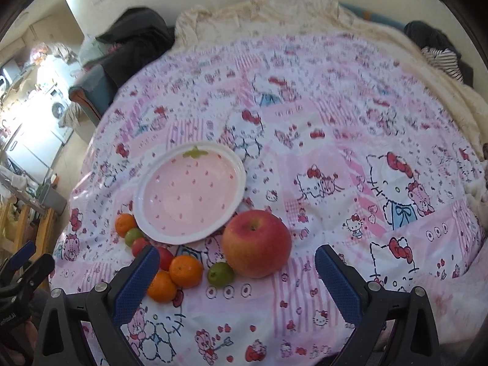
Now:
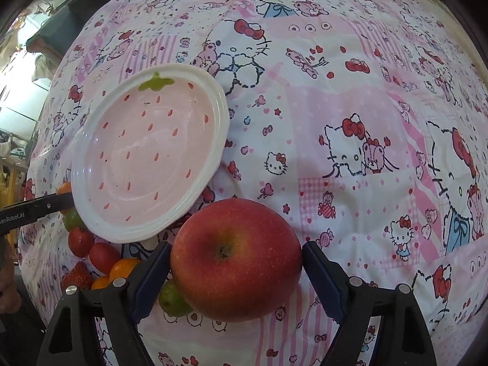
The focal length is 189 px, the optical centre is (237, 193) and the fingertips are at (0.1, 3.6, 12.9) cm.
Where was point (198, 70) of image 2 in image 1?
[223, 147]
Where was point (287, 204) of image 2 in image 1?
[280, 217]
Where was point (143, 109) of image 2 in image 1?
[186, 169]
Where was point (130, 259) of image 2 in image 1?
[185, 255]
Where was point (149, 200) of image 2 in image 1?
[198, 223]
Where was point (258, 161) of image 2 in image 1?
[262, 196]
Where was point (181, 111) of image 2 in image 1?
[214, 172]
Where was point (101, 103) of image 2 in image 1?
[154, 162]
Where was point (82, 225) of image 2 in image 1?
[147, 237]
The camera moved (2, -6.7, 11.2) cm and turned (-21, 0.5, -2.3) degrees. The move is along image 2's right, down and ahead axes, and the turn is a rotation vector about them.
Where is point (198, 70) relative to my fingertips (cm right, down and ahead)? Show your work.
Match in image 1: (223, 147)
Lens distortion: too large to triangulate
Estimated depth ≈ 16.2 cm
Right of the camera ≈ -4.0 cm
Down from the camera ≈ -12.6 cm
From the fingertips = (right, down, depth) - fingertips = (-4.0, -12.6, 16.2) - (0.1, 3.6, 12.9) = (-4.1, -16.2, 3.3) cm
Between the fingers? no
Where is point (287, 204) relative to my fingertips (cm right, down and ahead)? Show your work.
Match in image 1: (280, 217)
Lens distortion: small
With the camera's turn undone = (280, 217) rotated by (21, -0.5, 2.3) degrees = (279, 148)
Parallax in y = 148 - 204 = -56 px
Pixels from centre = 148 - 193 = -45 px
Depth = (focal length × move down - pixels from centre × move ahead) / parallax = (189 × (-6.7) - (-45) × 11.2) / (-56) = (-1266.3 - (-504)) / (-56) = -762.3 / (-56) = 13.6 cm
Right of the camera = (x - centre x) × depth / focal length = (287 - 237) × 13.6 / 189 = 3.6 cm
Down from the camera = (y - centre y) × depth / focal length = (204 - 193) × 13.6 / 189 = 0.8 cm
From the fingertips = (right, down, depth) - fingertips = (3.6, 0.8, 13.6) - (0.1, 3.6, 12.9) = (3.5, -2.8, 0.7) cm
Between the fingers? no
